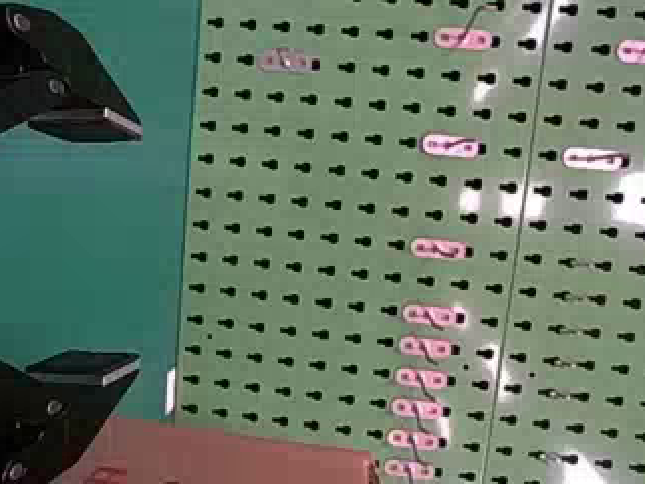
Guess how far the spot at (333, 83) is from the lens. 622 mm.
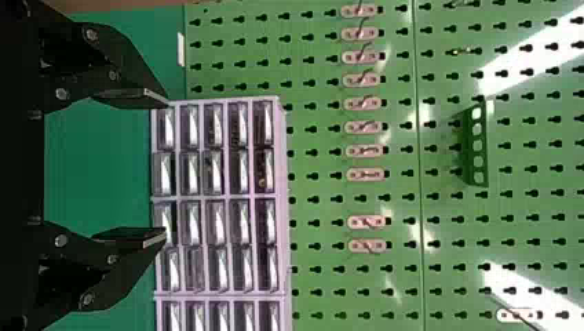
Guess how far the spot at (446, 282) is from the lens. 657 mm.
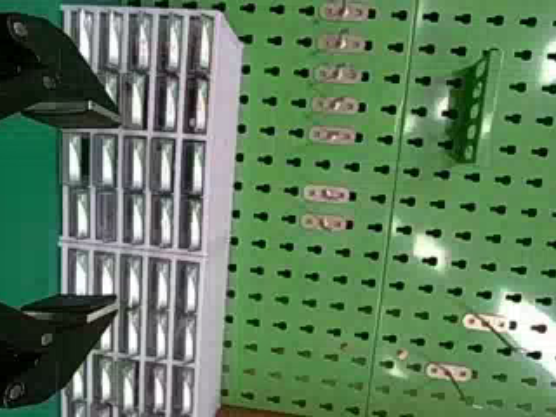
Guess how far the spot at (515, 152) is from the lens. 648 mm.
